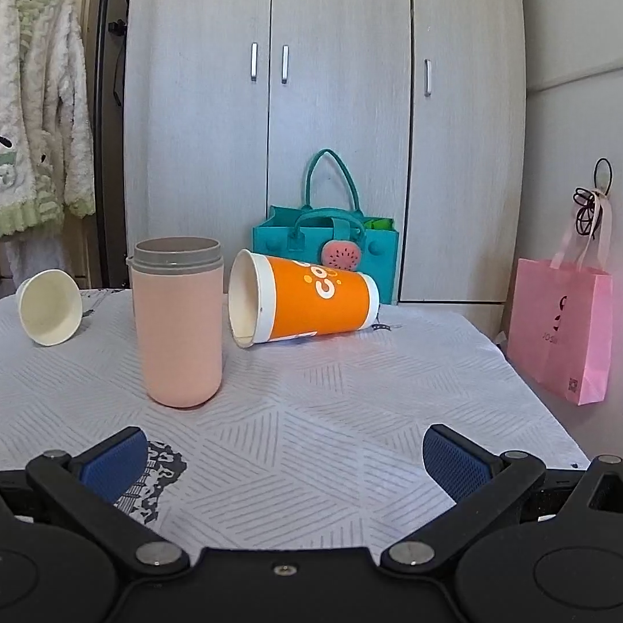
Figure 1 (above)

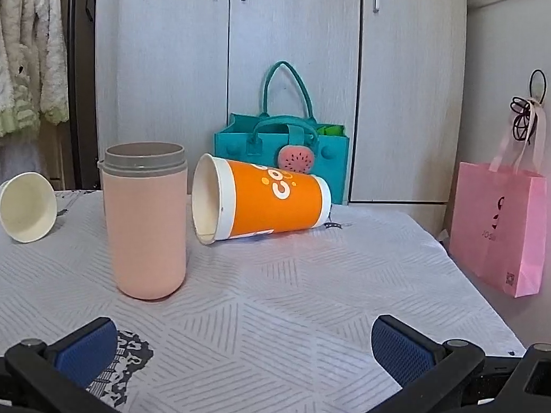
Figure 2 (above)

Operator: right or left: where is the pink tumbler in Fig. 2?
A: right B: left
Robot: B: left
